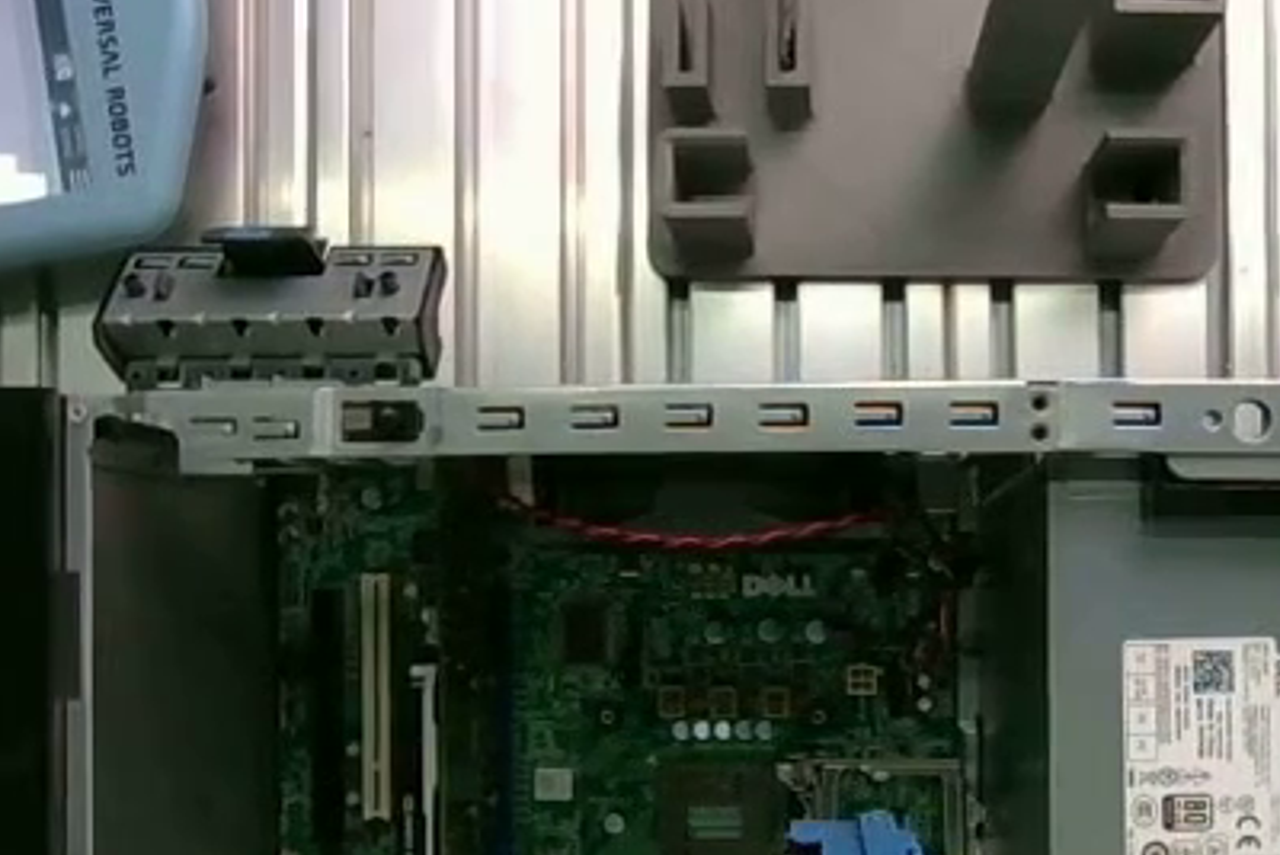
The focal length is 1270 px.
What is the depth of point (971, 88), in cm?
45.4
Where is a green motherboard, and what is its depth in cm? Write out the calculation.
Location: (558, 734)
Opposite edges: (281, 827), (963, 823)
Apparent size = √((963 − 281)² + (827 − 823)²) = 682 px
Real size ≈ 24.2 cm
Depth = focal length × real size ÷ apparent size = 1270 × 24.2 ÷ 682 = 45.1 cm
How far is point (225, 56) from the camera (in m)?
0.466
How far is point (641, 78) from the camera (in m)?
0.463
